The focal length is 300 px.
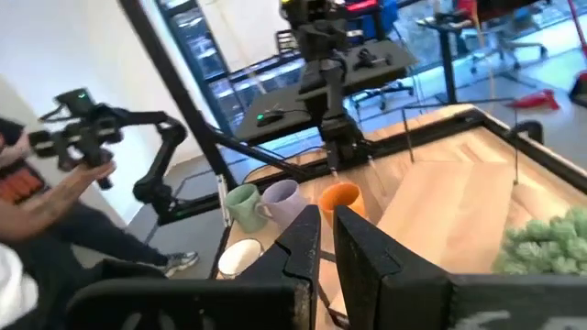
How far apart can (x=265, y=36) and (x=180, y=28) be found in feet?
3.292

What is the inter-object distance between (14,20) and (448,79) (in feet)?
12.122

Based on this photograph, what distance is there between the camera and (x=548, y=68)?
263.6 centimetres

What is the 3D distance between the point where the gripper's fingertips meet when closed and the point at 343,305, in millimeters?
390

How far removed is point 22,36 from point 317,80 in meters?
2.833

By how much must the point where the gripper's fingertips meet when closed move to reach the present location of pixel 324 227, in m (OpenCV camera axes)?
(0.046, 0.123, 0.563)

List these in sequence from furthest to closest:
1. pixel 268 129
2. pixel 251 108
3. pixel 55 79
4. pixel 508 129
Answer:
pixel 55 79, pixel 251 108, pixel 268 129, pixel 508 129

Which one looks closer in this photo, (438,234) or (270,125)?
(438,234)

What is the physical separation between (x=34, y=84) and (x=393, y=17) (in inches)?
132.31

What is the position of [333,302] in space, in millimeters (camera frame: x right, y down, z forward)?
(52, 211, 454)

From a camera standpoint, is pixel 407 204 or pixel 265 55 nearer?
pixel 407 204

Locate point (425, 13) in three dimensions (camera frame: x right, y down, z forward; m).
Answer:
(1.351, -1.633, 3.172)

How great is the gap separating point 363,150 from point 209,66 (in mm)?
3063

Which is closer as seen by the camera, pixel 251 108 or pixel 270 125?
pixel 270 125

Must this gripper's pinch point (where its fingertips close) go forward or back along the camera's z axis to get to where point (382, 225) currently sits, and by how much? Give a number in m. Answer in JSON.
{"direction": "forward", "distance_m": 0.446}

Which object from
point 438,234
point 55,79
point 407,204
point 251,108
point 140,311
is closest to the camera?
point 140,311

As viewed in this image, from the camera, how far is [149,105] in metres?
3.515

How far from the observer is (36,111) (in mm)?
2451

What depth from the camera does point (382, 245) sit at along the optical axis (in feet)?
0.239

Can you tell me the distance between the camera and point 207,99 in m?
3.634

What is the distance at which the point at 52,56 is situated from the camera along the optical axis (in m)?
2.650

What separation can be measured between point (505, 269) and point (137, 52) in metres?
3.908

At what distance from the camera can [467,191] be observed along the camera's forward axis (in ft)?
1.811

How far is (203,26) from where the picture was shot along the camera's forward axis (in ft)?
10.518

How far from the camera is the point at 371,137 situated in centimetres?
94.0

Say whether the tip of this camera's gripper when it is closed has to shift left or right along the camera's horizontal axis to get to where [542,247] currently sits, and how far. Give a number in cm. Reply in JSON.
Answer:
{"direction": "right", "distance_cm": 25.8}

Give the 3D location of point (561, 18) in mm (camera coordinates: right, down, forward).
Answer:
(2536, -1416, 2856)
